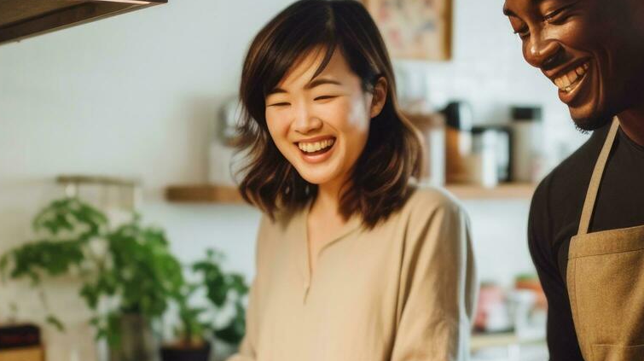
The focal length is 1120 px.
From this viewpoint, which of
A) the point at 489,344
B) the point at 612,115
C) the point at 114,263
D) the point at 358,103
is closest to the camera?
the point at 612,115

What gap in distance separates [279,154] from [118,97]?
136 centimetres

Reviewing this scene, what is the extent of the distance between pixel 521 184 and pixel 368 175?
7.20ft

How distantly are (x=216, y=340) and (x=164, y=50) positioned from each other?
854 millimetres

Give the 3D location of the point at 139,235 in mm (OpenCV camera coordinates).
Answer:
(-498, 153, 3167)

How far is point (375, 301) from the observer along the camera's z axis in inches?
73.4

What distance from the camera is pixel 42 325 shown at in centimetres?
311

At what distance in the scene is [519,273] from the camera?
426 cm

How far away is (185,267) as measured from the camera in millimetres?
3386

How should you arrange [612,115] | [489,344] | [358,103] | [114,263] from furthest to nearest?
[489,344] → [114,263] → [358,103] → [612,115]

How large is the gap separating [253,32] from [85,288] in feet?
3.18

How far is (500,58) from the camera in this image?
420 cm

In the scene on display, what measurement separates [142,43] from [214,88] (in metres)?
0.25

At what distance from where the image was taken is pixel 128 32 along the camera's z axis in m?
3.30

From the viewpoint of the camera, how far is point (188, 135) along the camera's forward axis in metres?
3.40

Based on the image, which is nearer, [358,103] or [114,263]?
[358,103]

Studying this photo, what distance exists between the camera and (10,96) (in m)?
3.10

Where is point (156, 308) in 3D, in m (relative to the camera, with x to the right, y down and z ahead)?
(-0.44, 0.35, 3.08)

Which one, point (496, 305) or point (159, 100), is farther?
point (496, 305)

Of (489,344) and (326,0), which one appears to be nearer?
(326,0)

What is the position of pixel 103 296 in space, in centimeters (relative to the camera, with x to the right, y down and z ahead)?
(-60, 32, 317)

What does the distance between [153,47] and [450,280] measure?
1730 mm

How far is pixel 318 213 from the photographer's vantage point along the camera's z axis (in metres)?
2.03
